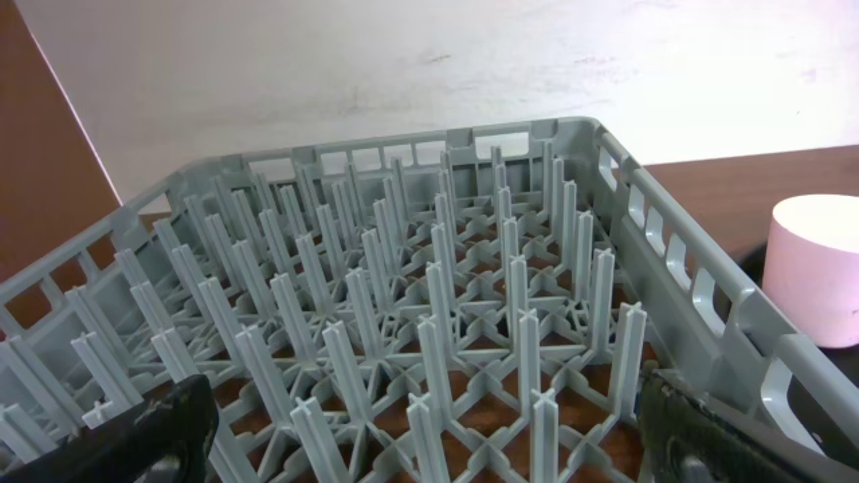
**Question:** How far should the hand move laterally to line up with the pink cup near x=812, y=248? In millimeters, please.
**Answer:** About 233 mm to the right.

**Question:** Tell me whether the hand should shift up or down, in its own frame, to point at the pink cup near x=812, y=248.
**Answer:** Move the gripper down.

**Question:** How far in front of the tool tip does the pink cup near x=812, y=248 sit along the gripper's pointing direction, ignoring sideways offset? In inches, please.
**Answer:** 6.4 in more.

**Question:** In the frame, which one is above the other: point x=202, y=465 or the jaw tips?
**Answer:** The jaw tips appear above point x=202, y=465 in the frame.

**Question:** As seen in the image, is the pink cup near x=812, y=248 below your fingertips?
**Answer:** No.

